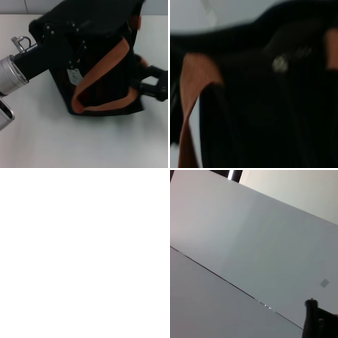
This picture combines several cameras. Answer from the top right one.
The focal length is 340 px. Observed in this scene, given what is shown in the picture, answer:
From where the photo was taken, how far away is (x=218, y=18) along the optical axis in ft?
3.071

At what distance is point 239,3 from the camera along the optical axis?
834 millimetres

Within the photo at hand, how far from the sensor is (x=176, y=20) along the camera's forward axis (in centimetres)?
88.3

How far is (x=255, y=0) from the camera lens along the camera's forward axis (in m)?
0.778

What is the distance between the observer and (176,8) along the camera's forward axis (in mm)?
886

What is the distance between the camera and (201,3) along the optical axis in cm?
91.5

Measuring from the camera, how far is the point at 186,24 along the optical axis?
893 millimetres

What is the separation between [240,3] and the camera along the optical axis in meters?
0.830
